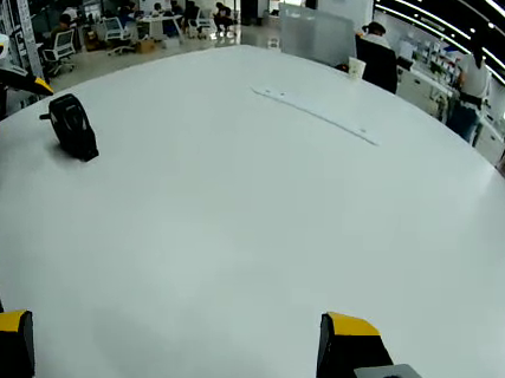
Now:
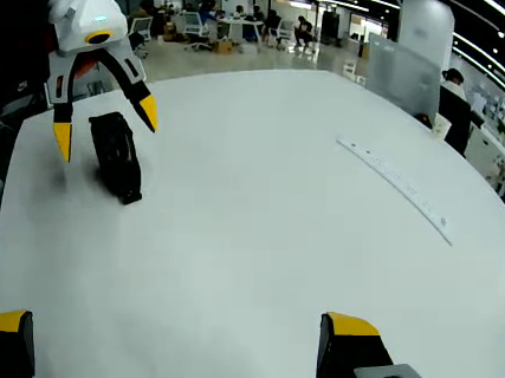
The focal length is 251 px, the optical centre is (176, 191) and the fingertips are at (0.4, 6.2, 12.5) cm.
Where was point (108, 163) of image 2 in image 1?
[66, 134]
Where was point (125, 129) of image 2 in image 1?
[77, 103]
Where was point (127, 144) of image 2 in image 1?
[81, 112]
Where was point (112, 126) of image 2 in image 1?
[67, 102]
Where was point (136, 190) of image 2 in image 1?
[94, 149]
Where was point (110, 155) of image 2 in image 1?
[68, 123]
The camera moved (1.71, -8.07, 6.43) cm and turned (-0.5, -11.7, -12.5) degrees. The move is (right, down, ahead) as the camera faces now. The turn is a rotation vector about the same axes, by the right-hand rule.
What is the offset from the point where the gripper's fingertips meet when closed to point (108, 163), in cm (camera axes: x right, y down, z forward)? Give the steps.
Same point in image 1: (66, 134)
Lens distortion: too large to triangulate
Depth ≈ 28.3 cm
Right of the camera ≈ -8.0 cm
Down from the camera ≈ -3.3 cm
From the fingertips = (right, down, depth) − fingertips = (-8.0, -3.3, 28.3) − (0.4, 6.2, 12.5) = (-8.4, -9.5, 15.8) cm
Would closing now pinch that exact spot? no
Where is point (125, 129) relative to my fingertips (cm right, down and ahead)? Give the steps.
Same point in image 1: (77, 103)
Lens distortion: too large to triangulate
Depth ≈ 28.5 cm
Right of the camera ≈ -6.0 cm
Down from the camera ≈ -7.4 cm
From the fingertips = (right, down, depth) − fingertips = (-6.0, -7.4, 28.5) − (0.4, 6.2, 12.5) = (-6.4, -13.6, 16.0) cm
Would closing now pinch that exact spot? no
